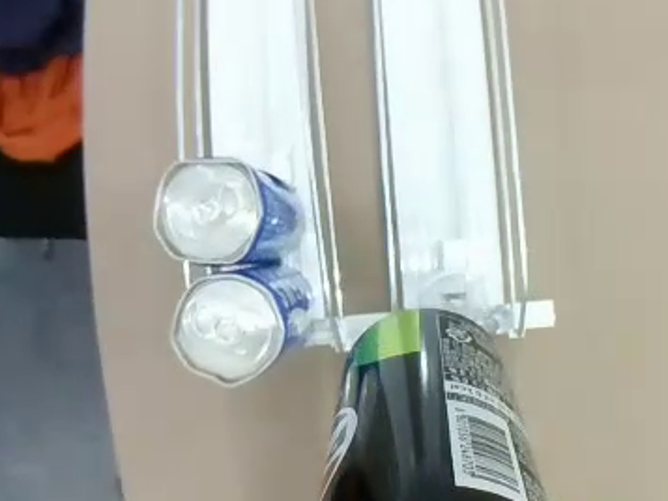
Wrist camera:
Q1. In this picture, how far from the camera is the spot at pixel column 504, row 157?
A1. 43.0 centimetres.

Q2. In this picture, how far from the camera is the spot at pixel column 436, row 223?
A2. 42.9 centimetres.

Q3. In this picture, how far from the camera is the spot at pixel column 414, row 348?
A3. 17.9 centimetres.

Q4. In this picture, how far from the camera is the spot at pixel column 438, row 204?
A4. 42.9 centimetres.

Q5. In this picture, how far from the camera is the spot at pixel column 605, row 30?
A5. 42.7 centimetres.

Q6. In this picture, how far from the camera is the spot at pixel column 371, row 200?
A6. 43.6 centimetres.

